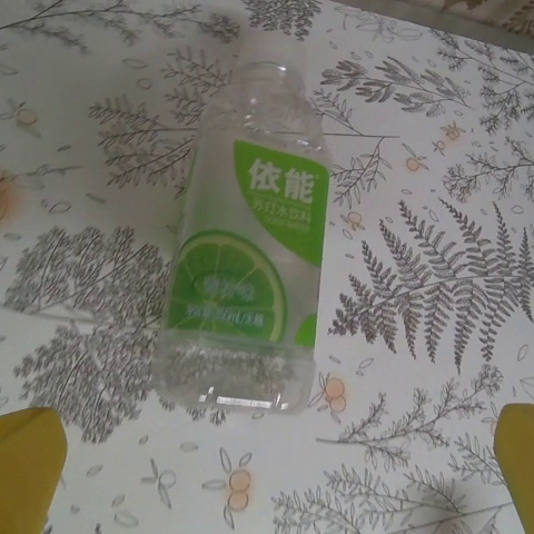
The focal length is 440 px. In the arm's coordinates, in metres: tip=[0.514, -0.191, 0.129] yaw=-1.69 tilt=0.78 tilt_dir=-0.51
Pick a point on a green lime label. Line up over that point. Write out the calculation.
Green lime label: pixel (283, 186)
Where the gripper would land: (218, 410)
Error right in the picture ≈ 0.020 m
Error up in the picture ≈ 0.080 m
Picture right, in the arm's axes = (cos(yaw), sin(yaw)) = (cos(-1.69), sin(-1.69)) = (-0.119, -0.993)
Picture up, in the arm's axes = (-sin(yaw), cos(yaw)) = (0.993, -0.119)
Move = error right × picture right + error up × picture up = 0.020 × (-0.119, -0.993) + 0.080 × (0.993, -0.119) = (0.077, -0.029) m
New position = tip + move = (0.514, -0.191) + (0.077, -0.029) = (0.591, -0.220) m
Distance to move = √(0.077² + (-0.029)²) = 0.082 m
Lined up already (within 0.02 m)? 0.082 ≥ 0.02, so no
